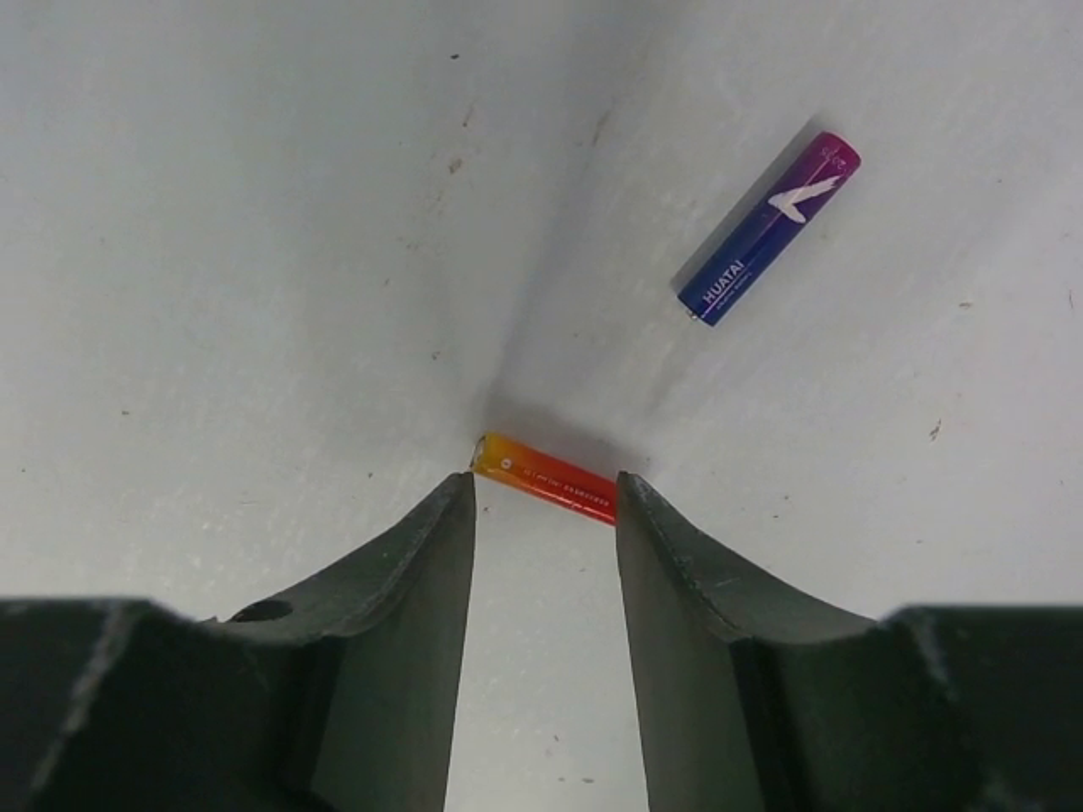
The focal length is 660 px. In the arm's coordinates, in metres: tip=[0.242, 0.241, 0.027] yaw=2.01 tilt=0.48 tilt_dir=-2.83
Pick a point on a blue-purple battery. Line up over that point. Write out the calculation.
Blue-purple battery: pixel (830, 161)
Going straight down, the gripper lands at: (542, 474)
Gap right in the image ≈ 0.055 m
Gap up in the image ≈ 0.068 m
Image right, in the arm's axes = (cos(yaw), sin(yaw)) = (cos(2.01), sin(2.01)) = (-0.425, 0.905)
Image up, in the arm's axes = (-sin(yaw), cos(yaw)) = (-0.905, -0.425)
Move = gap right × image right + gap up × image up = 0.055 × (-0.425, 0.905) + 0.068 × (-0.905, -0.425) = (-0.085, 0.021) m
New position = tip + move = (0.242, 0.241) + (-0.085, 0.021) = (0.157, 0.262) m
Length of the move = √((-0.085)² + 0.021²) = 0.088 m
Already lined up (within 0.02 m)? 0.088 ≥ 0.02, so no
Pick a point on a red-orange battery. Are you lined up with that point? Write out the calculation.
Red-orange battery: pixel (505, 460)
Going straight down, the gripper lands at: (542, 474)
Gap right in the image ≈ -0.008 m
Gap up in the image ≈ 0.004 m
Image right, in the arm's axes = (cos(yaw), sin(yaw)) = (cos(2.01), sin(2.01)) = (-0.425, 0.905)
Image up, in the arm's axes = (-sin(yaw), cos(yaw)) = (-0.905, -0.425)
Move = gap right × image right + gap up × image up = -0.008 × (-0.425, 0.905) + 0.004 × (-0.905, -0.425) = (0.000, -0.009) m
New position = tip + move = (0.242, 0.241) + (0.000, -0.009) = (0.242, 0.232) m
Length of the move = √(0.000² + (-0.009)²) = 0.009 m
Lined up (within 0.02 m)? 0.009 < 0.02, so yes
